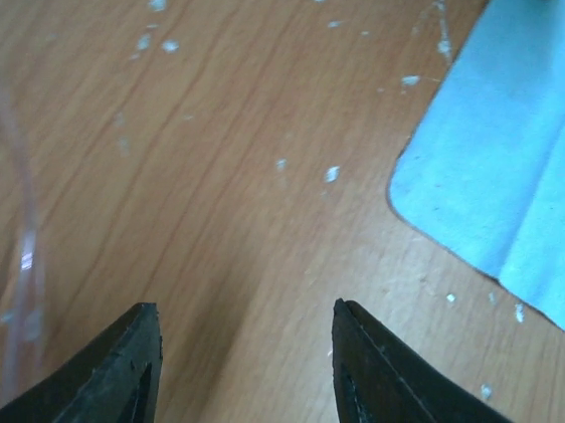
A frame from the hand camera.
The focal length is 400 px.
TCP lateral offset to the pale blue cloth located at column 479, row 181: Right 3 inches.
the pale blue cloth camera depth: 6 inches.
